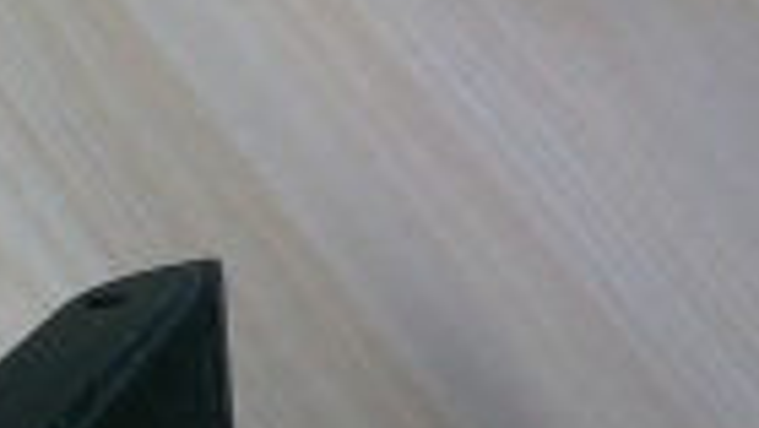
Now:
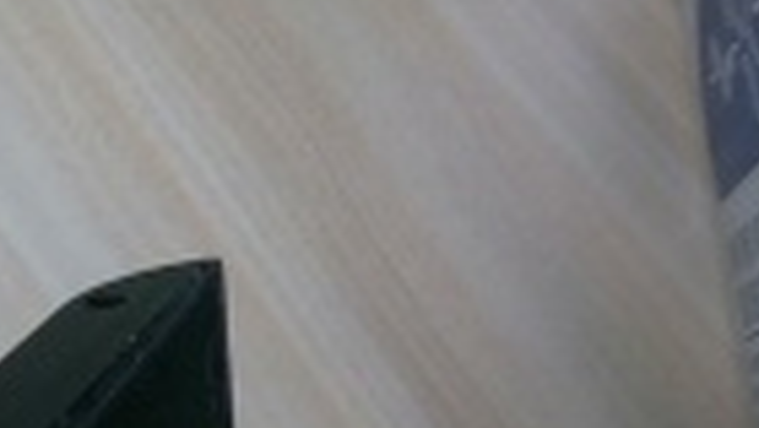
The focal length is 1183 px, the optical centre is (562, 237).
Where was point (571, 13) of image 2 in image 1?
out of view
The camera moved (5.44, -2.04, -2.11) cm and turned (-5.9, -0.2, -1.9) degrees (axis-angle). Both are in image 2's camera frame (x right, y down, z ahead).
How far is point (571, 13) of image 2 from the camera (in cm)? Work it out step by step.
Match in image 1: out of view, so can't triangulate
Depth ≈ 21.2 cm
